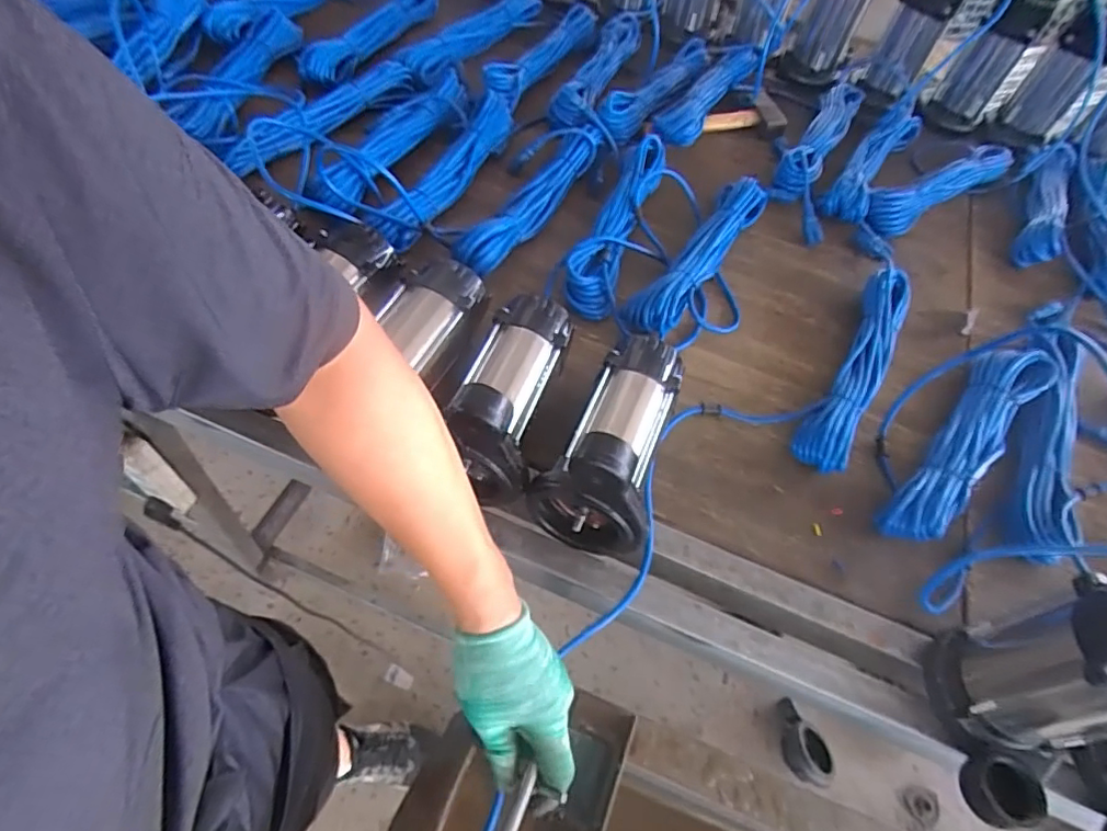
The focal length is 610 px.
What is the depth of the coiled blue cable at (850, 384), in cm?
77.0
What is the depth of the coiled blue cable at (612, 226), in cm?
87.1
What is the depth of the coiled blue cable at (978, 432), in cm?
72.5
